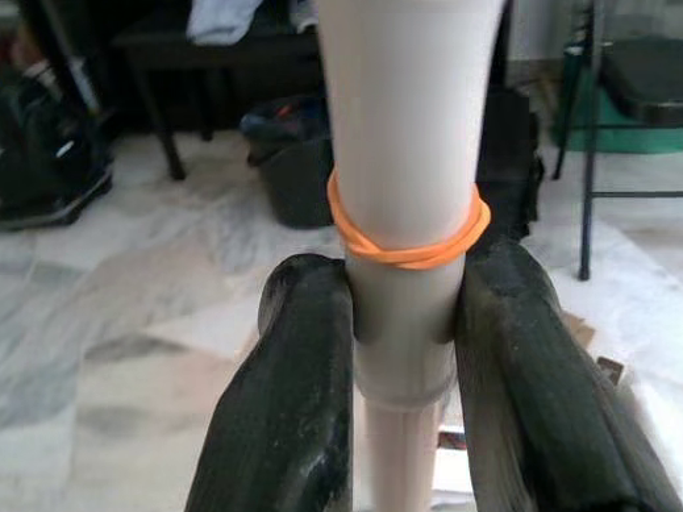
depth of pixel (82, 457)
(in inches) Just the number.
36.2
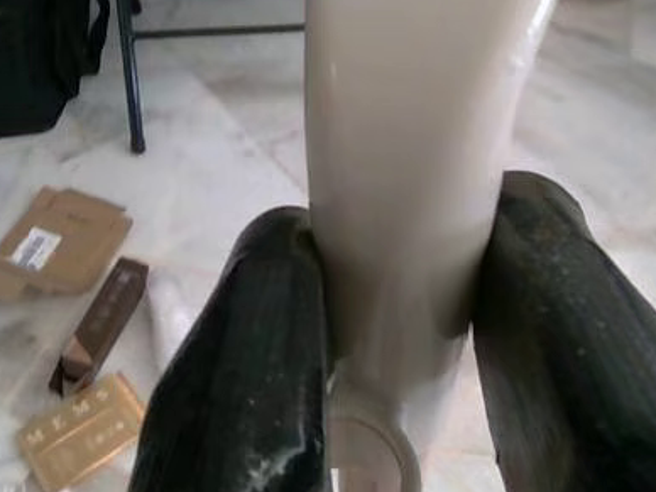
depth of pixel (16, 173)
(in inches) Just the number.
39.2
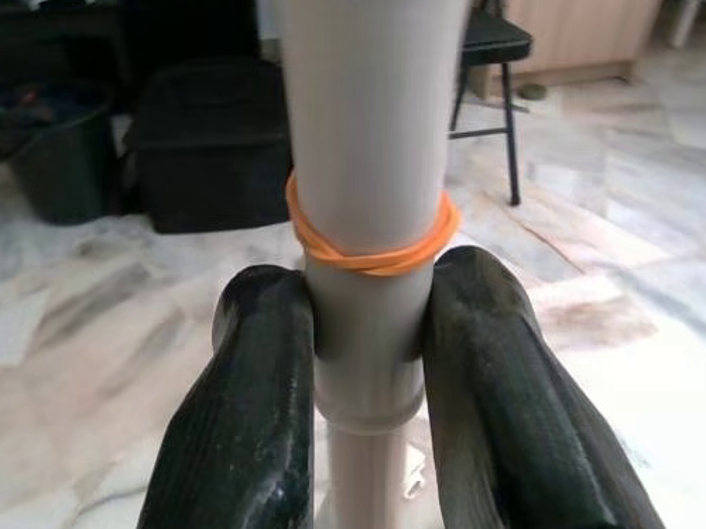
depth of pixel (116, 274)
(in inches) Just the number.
45.9
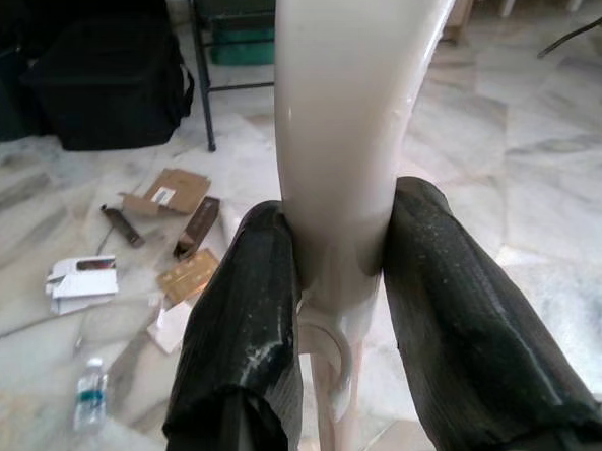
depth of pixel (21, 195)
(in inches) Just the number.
42.7
